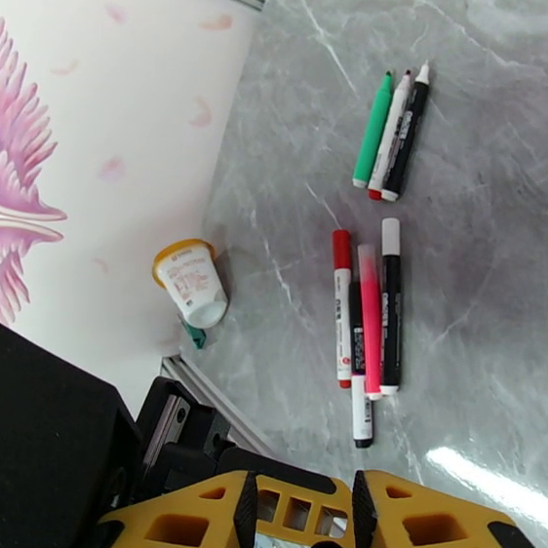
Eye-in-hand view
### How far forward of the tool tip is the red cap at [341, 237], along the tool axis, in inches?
11.9

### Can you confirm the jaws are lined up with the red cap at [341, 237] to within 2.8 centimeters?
No.

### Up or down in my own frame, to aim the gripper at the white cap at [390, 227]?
down

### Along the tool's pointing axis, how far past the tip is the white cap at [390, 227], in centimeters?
26.4

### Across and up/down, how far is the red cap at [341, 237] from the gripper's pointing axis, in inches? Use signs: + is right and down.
1.4, 2.1

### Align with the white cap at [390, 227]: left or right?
right

